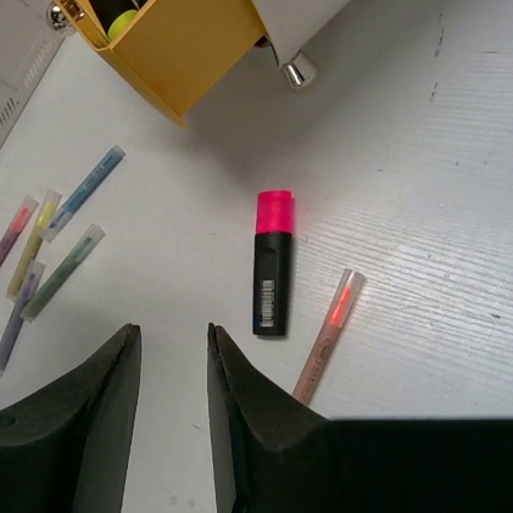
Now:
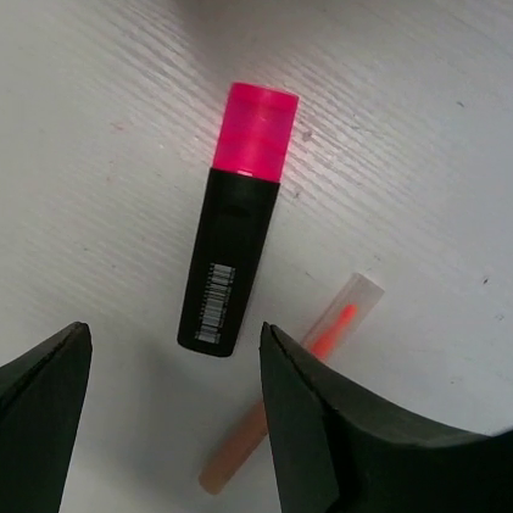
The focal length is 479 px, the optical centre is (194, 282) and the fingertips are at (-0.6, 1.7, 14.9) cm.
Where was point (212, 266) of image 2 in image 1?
[261, 282]
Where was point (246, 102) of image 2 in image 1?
[267, 199]
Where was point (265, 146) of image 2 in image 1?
[280, 217]
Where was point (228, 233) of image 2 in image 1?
[266, 263]
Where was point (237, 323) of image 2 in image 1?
[283, 311]
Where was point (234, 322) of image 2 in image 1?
[279, 311]
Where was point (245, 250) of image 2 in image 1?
[277, 270]
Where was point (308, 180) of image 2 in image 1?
[311, 231]
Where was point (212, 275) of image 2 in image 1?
[262, 287]
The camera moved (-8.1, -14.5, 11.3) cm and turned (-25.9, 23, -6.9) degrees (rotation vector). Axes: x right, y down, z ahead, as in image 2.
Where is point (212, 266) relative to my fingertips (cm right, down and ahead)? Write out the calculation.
Match in image 1: (261, 282)
Lens distortion: small
Corrected for the turn = (261, 282) rotated by (25.9, -23, 6.9) degrees = (73, 40)
Parallax in y = 40 - 266 = -226 px
Pixels from centre = 40 - 282 = -242 px
Depth = (focal length * move down - pixels from centre * move ahead) / parallax = (479 * (-14.5) - (-242) * 11.3) / (-226) = (-6945.5 - (-2734.6)) / (-226) = -4210.9 / (-226) = 18.6 cm
Right of the camera = (x - centre x) * depth / focal length = (212 - 194) * 18.6 / 479 = 0.7 cm
Down from the camera = (y - centre y) * depth / focal length = (266 - 282) * 18.6 / 479 = -0.6 cm
Offset = (right, down, depth) - fingertips = (0.7, -0.6, 18.6) - (-0.6, 1.7, 14.9) = (1.3, -2.3, 3.7) cm
Between the fingers? no
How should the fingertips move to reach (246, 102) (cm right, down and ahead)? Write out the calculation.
Match in image 1: (267, 199)
Lens distortion: small
Corrected for the turn = (267, 199) rotated by (25.9, -23, 6.9) degrees = (91, -70)
Parallax in y = -70 - 102 = -172 px
Pixels from centre = -70 - 282 = -352 px
Depth = (focal length * move down - pixels from centre * move ahead) / parallax = (479 * (-14.5) - (-352) * 11.3) / (-172) = (-6945.5 - (-3977.6)) / (-172) = -2967.9 / (-172) = 17.3 cm
Right of the camera = (x - centre x) * depth / focal length = (246 - 194) * 17.3 / 479 = 1.9 cm
Down from the camera = (y - centre y) * depth / focal length = (102 - 282) * 17.3 / 479 = -6.5 cm
Offset = (right, down, depth) - fingertips = (1.9, -6.5, 17.3) - (-0.6, 1.7, 14.9) = (2.5, -8.2, 2.4) cm
Between the fingers? no
